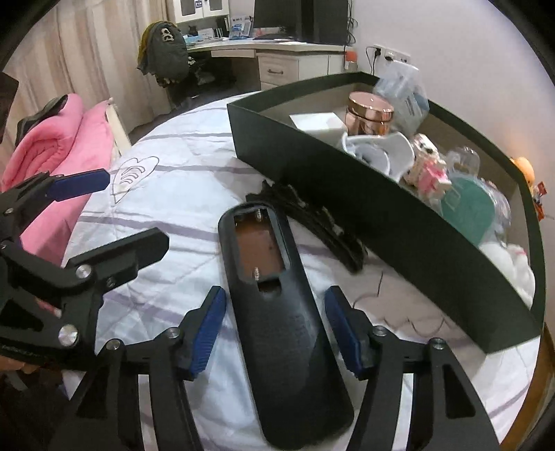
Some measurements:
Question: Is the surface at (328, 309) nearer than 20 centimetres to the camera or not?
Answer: yep

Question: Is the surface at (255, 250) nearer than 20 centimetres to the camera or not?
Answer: yep

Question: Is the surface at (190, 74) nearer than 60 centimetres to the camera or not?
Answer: nope

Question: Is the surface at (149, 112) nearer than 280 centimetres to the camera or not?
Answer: yep

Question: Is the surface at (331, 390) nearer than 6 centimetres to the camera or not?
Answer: nope

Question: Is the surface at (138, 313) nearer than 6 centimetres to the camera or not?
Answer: nope

